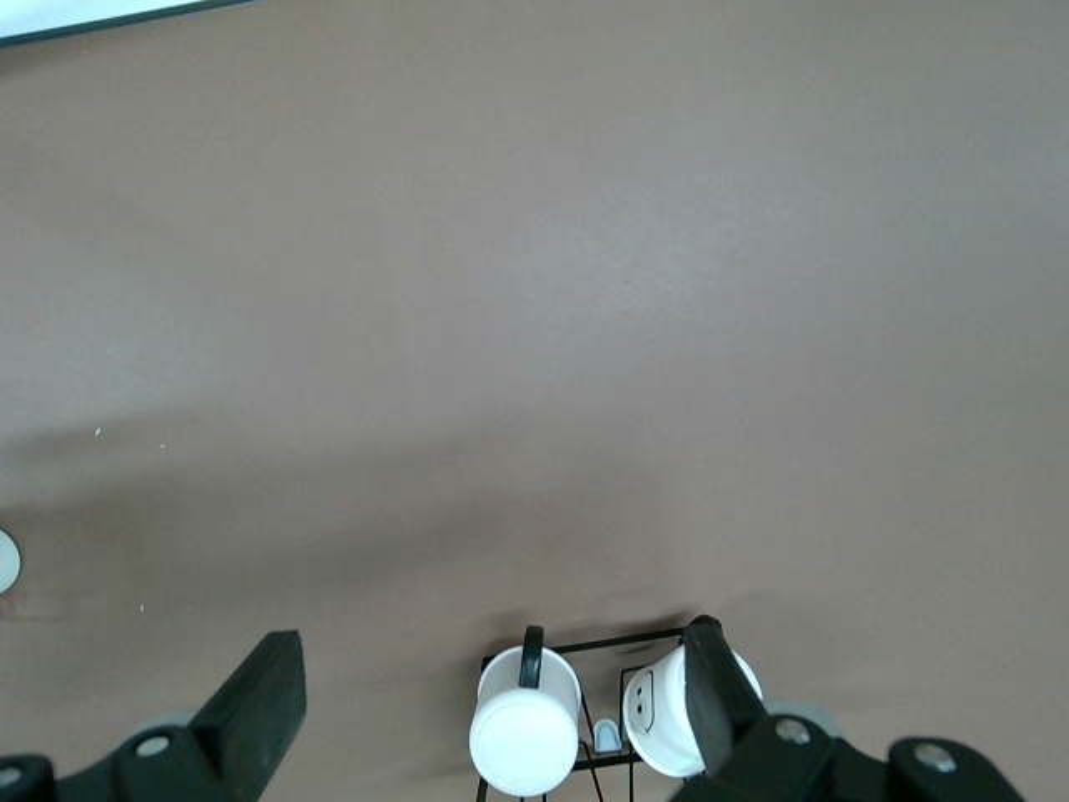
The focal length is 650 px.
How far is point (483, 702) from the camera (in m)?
0.533
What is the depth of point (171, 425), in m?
0.634
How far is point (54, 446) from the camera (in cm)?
63.7
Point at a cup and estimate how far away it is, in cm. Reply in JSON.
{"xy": [525, 722], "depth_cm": 51.2}
